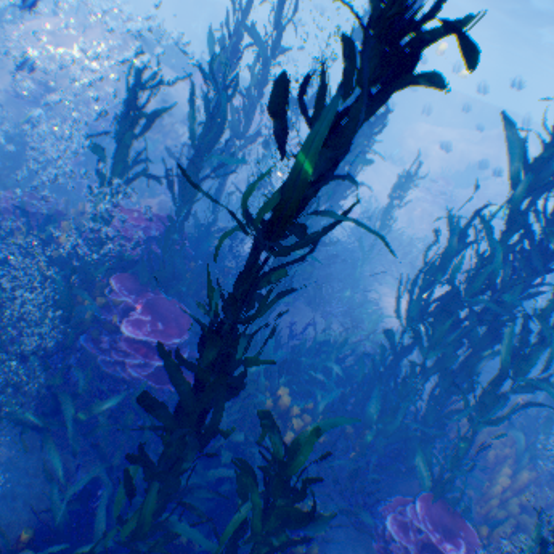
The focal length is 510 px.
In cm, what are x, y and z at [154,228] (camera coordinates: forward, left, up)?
(899, 216, 86)

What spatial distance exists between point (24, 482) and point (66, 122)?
449 inches

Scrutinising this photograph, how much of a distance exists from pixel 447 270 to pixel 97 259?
5.37 m

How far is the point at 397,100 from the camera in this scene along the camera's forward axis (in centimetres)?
3634

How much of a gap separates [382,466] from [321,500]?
120 centimetres

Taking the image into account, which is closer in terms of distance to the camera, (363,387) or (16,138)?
(363,387)

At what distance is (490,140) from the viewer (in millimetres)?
29402

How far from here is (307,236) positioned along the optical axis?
3.09 meters

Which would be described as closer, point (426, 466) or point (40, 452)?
point (40, 452)

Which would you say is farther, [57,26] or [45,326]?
[57,26]

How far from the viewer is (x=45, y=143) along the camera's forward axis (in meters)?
14.1

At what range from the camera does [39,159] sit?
43.0 feet

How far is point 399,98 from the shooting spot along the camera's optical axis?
36406mm

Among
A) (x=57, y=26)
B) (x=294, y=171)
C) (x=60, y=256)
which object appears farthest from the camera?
(x=57, y=26)

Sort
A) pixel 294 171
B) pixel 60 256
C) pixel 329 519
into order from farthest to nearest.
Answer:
pixel 60 256 > pixel 329 519 > pixel 294 171

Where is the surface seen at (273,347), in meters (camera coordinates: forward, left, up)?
(8.73, 0.06, -1.18)

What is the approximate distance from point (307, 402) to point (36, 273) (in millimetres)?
4341

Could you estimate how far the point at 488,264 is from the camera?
21.9 feet

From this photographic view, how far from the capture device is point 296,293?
10762 millimetres

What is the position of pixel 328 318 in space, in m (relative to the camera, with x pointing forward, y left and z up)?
(10.10, -1.00, -0.80)

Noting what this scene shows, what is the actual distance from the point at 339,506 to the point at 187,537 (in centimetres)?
209

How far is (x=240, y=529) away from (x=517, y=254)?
473cm

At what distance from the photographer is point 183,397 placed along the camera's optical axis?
3.66 meters
